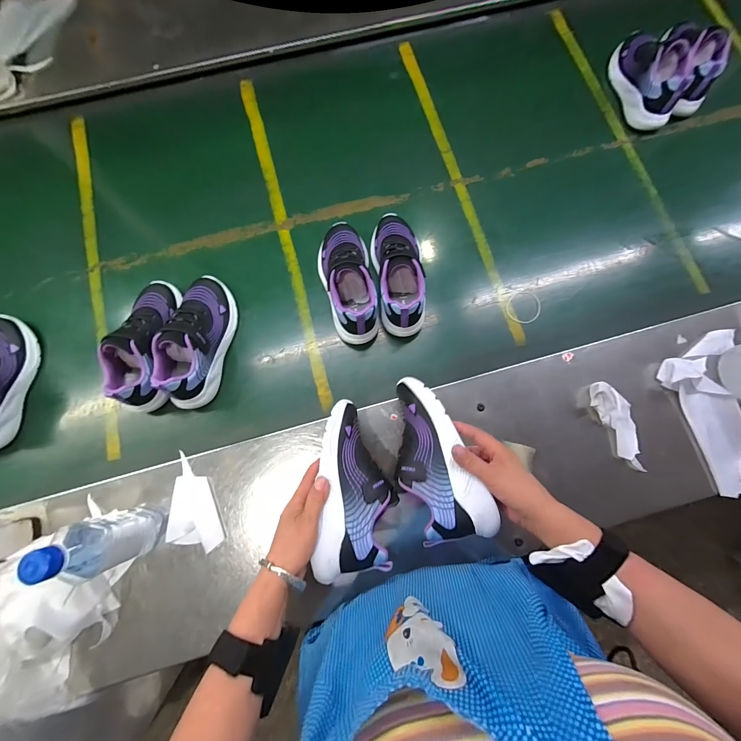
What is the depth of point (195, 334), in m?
0.489
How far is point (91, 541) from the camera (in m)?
0.366
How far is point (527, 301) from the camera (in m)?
0.582
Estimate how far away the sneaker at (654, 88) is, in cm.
63.1
